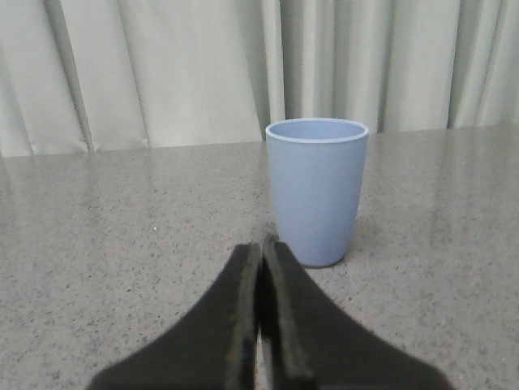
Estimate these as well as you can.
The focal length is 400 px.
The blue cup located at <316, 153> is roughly 0.07 metres across.
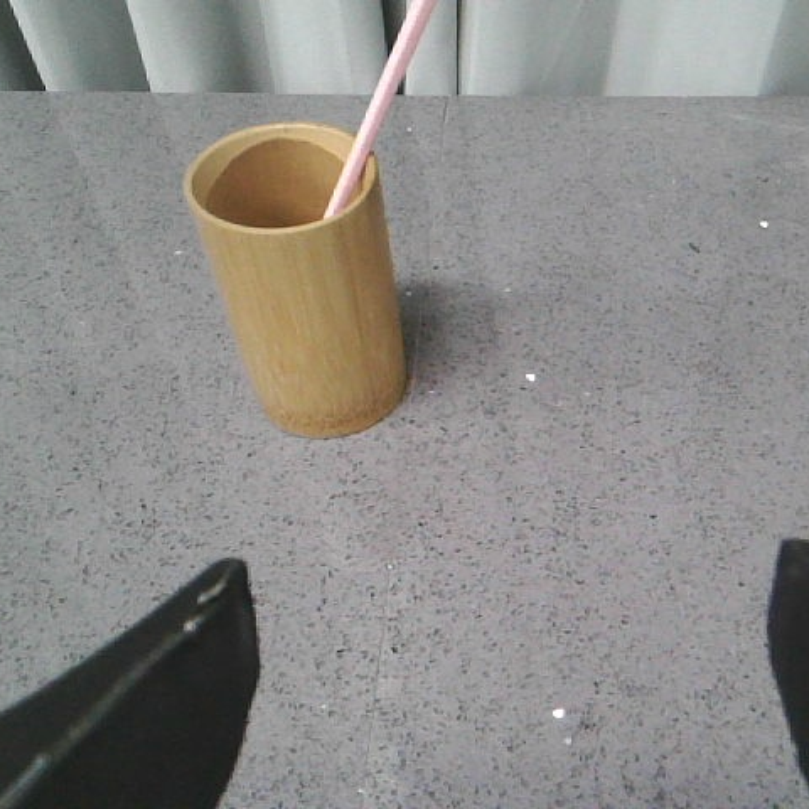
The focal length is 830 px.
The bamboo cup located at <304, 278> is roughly 0.07 metres across.
